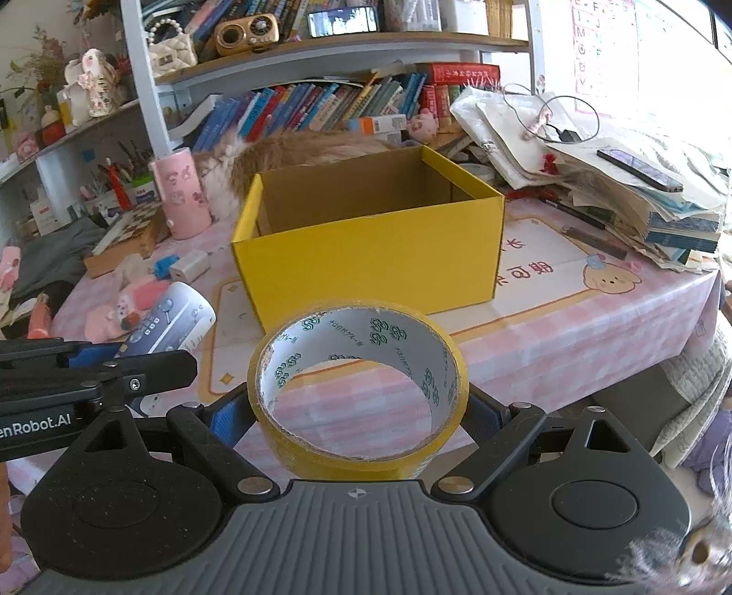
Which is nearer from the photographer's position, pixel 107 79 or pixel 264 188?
pixel 264 188

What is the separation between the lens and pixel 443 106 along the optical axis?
0.79m

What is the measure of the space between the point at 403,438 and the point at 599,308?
257mm

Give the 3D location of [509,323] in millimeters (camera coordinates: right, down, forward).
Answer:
(153, 18, 312)

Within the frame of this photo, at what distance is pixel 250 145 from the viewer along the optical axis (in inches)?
23.46

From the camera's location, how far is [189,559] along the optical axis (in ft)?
0.12

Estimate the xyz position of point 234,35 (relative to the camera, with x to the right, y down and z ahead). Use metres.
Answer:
(-0.249, -0.562, 0.518)

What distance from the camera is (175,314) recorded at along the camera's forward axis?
0.15 metres

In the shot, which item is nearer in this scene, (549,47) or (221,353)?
(221,353)

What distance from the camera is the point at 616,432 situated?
0.203 feet

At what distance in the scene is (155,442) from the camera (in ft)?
0.24

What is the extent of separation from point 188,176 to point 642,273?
733mm

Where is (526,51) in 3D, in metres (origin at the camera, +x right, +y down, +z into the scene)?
(0.445, -0.653, 0.618)

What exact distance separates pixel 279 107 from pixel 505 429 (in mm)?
817

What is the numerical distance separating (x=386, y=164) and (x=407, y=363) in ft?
1.18

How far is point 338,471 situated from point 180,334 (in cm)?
10.6

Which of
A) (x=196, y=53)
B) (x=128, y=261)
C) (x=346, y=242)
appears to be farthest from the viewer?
(x=196, y=53)

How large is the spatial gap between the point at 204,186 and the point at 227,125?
234mm

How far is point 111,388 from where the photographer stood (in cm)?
9.8

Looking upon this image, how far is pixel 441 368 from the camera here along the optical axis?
0.13m

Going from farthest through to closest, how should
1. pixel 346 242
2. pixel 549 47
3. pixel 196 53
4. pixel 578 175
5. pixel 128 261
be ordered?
pixel 549 47 → pixel 196 53 → pixel 578 175 → pixel 128 261 → pixel 346 242

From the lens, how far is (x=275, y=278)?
0.28 meters

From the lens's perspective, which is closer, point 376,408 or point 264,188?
point 376,408
